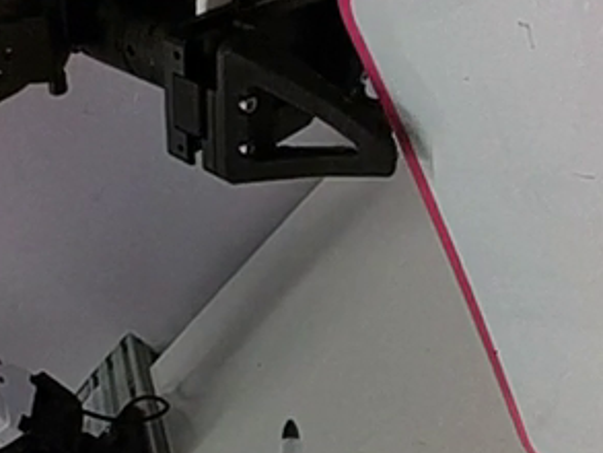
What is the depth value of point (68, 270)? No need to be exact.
0.73 m.
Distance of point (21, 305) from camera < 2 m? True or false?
True.
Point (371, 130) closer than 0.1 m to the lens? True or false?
False.
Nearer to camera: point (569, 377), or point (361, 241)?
Point (569, 377).
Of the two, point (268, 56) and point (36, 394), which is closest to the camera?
Point (268, 56).
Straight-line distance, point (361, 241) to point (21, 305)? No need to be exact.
0.38 m.
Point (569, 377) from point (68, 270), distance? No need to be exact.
0.58 m.
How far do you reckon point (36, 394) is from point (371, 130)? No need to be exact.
0.45 m.
